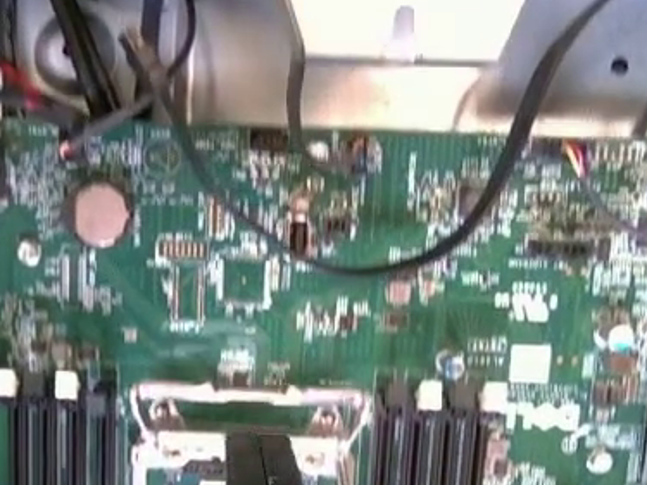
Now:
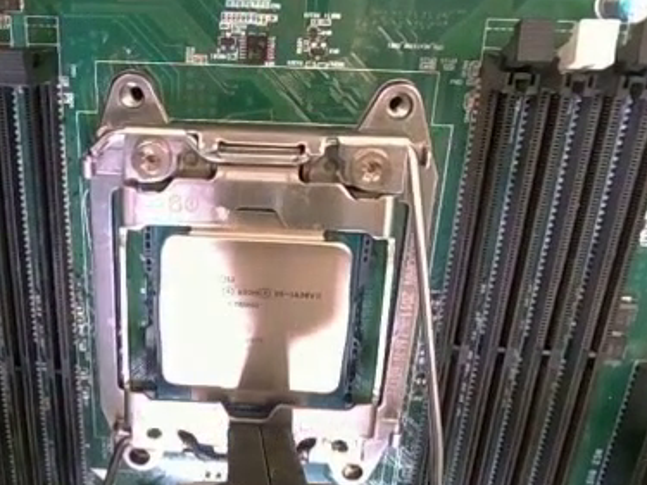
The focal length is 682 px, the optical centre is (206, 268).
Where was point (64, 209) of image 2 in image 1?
[114, 480]
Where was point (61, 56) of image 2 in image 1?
[119, 386]
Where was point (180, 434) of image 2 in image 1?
out of view
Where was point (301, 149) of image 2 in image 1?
hidden
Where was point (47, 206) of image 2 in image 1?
[103, 478]
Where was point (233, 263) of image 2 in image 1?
out of view
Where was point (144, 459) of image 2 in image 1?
out of view
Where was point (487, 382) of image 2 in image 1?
out of view
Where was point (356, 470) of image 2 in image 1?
out of view
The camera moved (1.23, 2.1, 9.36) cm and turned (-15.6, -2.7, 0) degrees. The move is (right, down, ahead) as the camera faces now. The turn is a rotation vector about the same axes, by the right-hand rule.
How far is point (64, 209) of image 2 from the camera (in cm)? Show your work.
In image 1: (114, 480)
Lens distortion: small
With the camera's turn undone = (114, 480) rotated by (15.6, 2.7, 0) degrees = (150, 287)
Disparity in x = 150 − 64 = 86 px
Pixels from centre = 150 − 206 = -56 px
Depth = (focal length × move right − pixels from centre × move ahead) ÷ disparity = (682 × 1.23 − (-56) × 9.36) ÷ 86 = (838.86 − (-524.16)) ÷ 86 = 1363.02 ÷ 86 = 15.8 cm
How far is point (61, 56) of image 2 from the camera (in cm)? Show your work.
In image 1: (119, 386)
Lens distortion: small
With the camera's turn undone = (119, 386) rotated by (15.6, 2.7, 0) degrees = (152, 199)
Disparity in y = 199 − 56 = 143 px
Pixels from centre = 199 − 268 = -69 px
Depth = (focal length × move down − pixels from centre × move ahead) ÷ disparity = (682 × 2.1 − (-69) × 9.36) ÷ 143 = (1432.2 − (-645.84)) ÷ 143 = 2078.04 ÷ 143 = 14.5 cm
